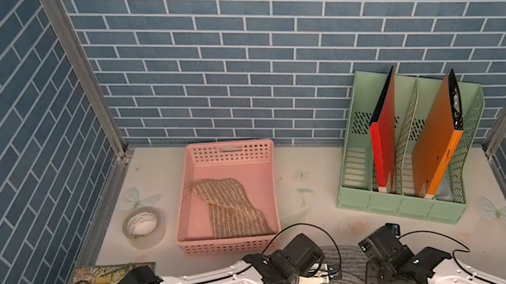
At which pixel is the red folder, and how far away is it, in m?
(384, 129), 0.889 m
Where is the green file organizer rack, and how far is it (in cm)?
(357, 190), 102.8 cm
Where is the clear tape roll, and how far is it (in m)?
(144, 226), 1.037 m
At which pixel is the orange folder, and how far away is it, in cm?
(439, 139), 84.8 cm
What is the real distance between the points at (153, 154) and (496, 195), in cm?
105.8
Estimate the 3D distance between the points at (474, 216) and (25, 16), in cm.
119.2
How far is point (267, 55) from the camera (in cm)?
102.2
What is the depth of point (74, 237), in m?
1.023
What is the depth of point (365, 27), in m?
0.960
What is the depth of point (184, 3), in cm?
91.4
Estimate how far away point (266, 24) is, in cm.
95.5
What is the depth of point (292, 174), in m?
1.169
